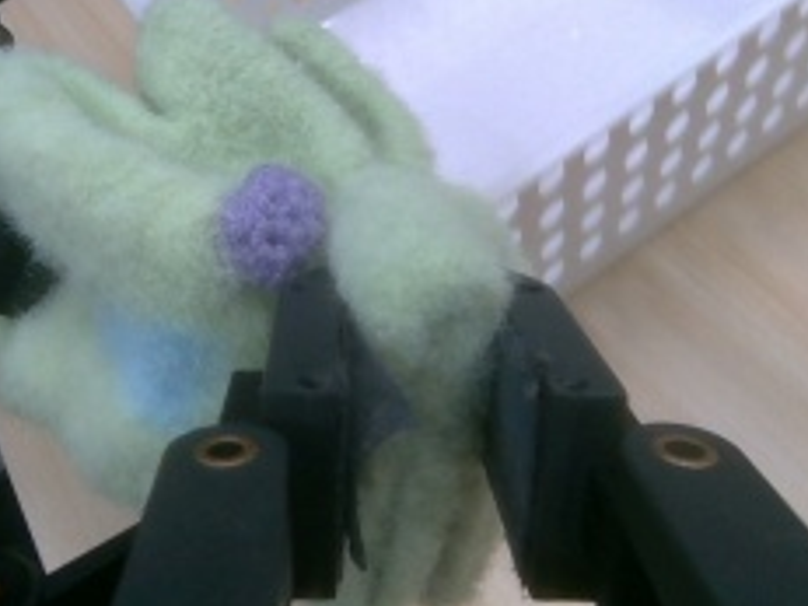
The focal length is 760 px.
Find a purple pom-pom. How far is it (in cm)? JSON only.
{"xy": [274, 204], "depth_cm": 9.1}
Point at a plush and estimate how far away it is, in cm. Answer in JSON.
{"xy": [218, 197], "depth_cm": 9.4}
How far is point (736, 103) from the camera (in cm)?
21.7
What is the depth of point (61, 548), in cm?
25.7
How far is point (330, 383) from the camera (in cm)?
7.1
